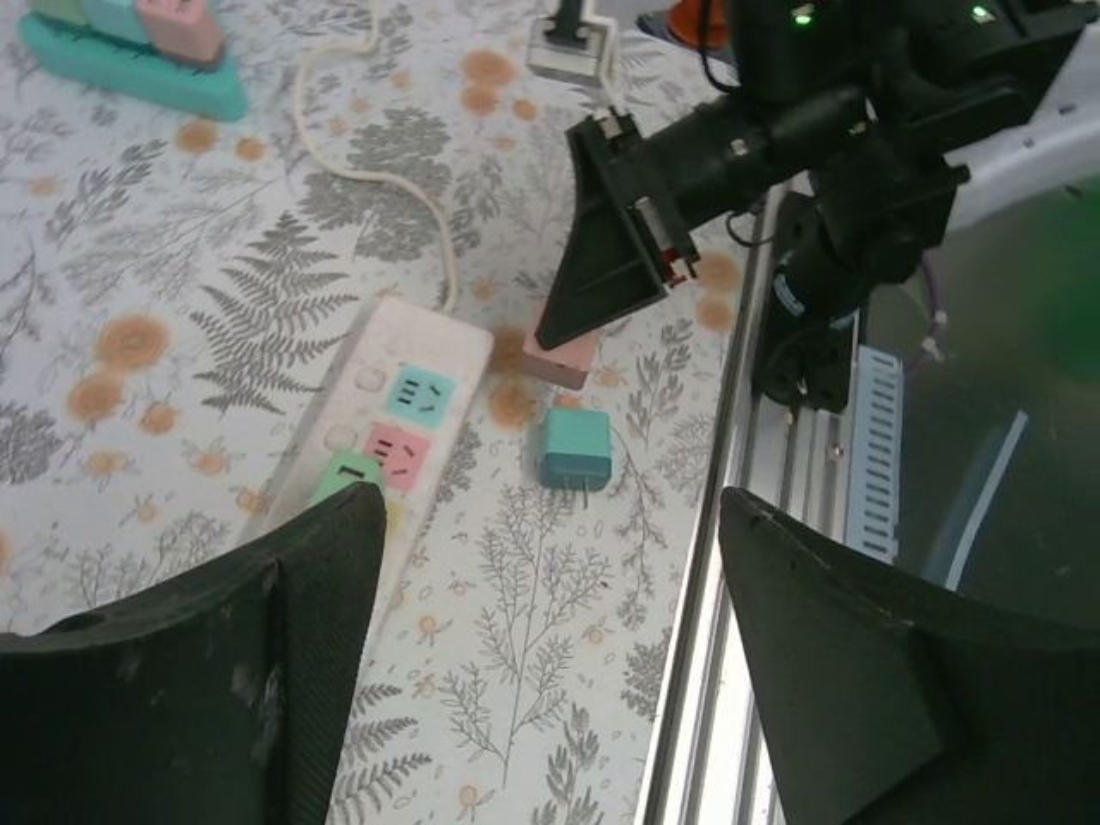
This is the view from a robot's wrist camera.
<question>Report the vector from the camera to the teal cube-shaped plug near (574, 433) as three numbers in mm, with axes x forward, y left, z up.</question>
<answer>(414, -19, -12)</answer>
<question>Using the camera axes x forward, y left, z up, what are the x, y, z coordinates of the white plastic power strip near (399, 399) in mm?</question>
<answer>(399, 85, 8)</answer>
